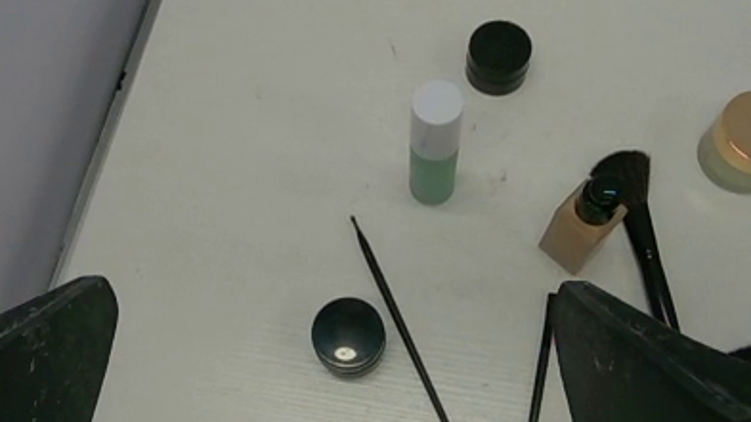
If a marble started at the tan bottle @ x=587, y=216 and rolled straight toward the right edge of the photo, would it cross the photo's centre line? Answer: No
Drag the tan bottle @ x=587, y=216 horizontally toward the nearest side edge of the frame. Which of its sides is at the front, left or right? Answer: Right
